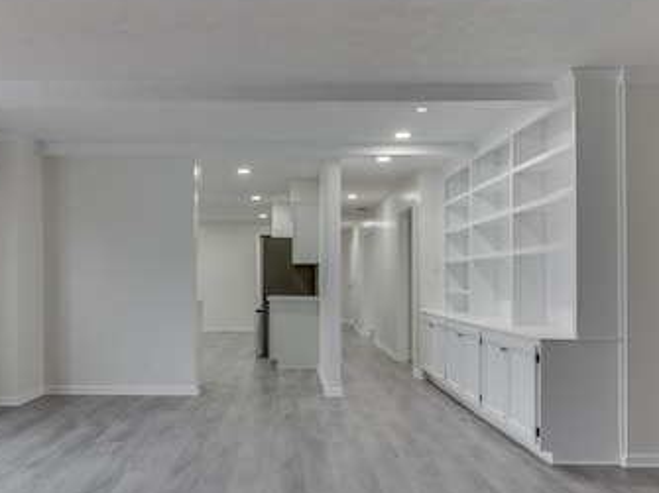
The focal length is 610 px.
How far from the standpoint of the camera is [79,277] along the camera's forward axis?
6431 mm

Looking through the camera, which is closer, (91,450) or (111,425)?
(91,450)

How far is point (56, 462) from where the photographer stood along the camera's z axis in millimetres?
3918

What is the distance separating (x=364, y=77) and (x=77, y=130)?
3.00 meters

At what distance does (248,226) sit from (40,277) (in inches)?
321

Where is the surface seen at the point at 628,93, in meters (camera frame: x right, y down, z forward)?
(2.00, -1.01, 4.38)

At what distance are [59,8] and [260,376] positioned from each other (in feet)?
18.2

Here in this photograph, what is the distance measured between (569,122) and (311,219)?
4187 millimetres

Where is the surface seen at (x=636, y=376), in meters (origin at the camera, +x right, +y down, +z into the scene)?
(2.05, 0.89, 4.22)

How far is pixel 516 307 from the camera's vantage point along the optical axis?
5424 mm

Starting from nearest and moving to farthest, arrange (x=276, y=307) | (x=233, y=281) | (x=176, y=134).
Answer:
1. (x=176, y=134)
2. (x=276, y=307)
3. (x=233, y=281)

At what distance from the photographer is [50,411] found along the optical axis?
547cm

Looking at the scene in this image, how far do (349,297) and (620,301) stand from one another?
1247 centimetres

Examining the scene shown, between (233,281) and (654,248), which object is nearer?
(654,248)

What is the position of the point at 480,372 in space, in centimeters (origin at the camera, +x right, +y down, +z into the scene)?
(134, 113, 548)

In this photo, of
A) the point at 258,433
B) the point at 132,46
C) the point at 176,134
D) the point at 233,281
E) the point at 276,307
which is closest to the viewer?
the point at 132,46

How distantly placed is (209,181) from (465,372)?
4442mm

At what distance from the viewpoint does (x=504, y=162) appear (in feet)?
20.6

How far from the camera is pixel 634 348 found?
424cm

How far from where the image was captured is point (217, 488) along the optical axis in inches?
138

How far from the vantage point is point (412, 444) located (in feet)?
15.2

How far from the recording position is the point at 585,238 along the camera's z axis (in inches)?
170

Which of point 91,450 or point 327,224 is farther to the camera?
point 327,224
